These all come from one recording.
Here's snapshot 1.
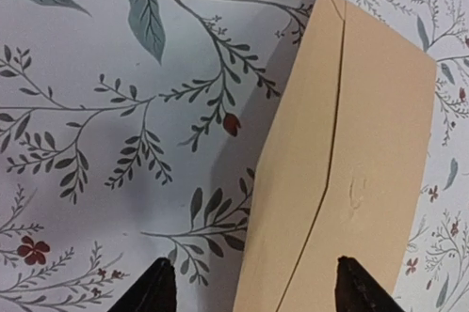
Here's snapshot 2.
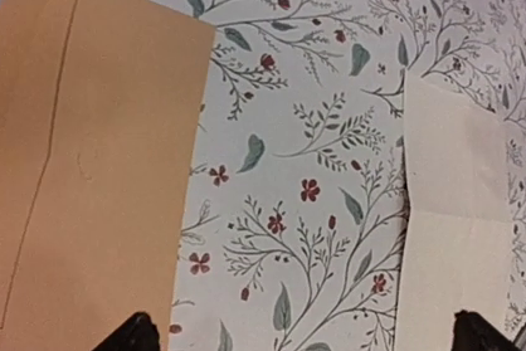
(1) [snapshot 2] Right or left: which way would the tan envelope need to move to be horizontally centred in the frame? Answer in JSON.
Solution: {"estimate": "right"}
